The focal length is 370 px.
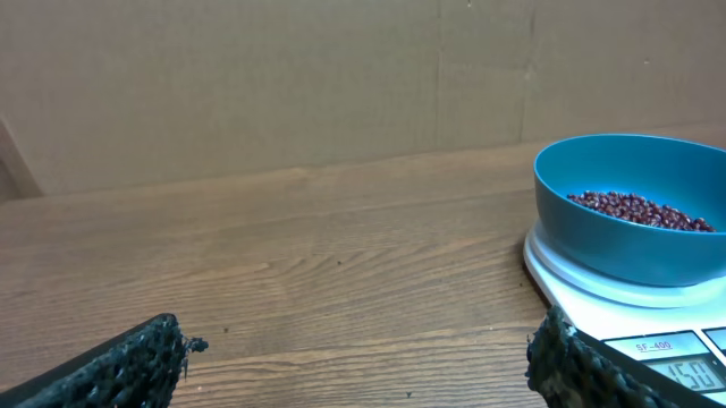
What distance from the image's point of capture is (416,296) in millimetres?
335

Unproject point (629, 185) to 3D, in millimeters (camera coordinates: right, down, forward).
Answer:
(260, -20, 359)

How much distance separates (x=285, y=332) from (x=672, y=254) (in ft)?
0.94

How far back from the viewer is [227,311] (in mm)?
340

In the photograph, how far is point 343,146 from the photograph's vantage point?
1.990ft

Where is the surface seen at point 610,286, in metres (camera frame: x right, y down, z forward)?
(0.186, 0.061, 0.276)

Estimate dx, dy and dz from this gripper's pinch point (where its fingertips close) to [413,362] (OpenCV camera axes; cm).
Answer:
(3.8, 8.4, 18.1)

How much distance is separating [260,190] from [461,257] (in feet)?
1.03

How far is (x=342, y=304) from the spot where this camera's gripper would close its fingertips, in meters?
0.25

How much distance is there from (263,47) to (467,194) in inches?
13.95

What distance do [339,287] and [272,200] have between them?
0.22 m

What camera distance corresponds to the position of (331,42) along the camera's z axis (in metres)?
0.53

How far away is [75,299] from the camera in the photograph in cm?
37.2

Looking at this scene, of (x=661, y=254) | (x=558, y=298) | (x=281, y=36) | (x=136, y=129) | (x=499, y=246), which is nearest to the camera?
(x=661, y=254)

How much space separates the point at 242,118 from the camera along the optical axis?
570 millimetres

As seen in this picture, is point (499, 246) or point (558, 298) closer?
point (558, 298)

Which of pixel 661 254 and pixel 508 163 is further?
pixel 508 163

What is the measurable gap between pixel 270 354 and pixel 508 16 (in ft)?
1.79

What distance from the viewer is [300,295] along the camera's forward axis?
0.35 meters

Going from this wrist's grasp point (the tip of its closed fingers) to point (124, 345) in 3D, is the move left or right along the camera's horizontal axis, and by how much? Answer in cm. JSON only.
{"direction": "left", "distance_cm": 4.9}

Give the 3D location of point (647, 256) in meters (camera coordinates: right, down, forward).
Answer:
(0.189, 0.034, 0.244)

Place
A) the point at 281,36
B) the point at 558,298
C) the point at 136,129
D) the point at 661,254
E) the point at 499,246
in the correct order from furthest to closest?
the point at 136,129, the point at 281,36, the point at 499,246, the point at 558,298, the point at 661,254

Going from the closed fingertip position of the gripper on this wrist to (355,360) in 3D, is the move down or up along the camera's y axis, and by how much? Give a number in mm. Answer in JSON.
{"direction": "down", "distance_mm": 86}

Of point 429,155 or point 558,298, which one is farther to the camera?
point 429,155

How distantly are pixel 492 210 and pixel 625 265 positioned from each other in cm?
19.6

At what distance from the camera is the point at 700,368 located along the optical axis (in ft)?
0.77

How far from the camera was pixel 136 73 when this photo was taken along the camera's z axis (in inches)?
20.76
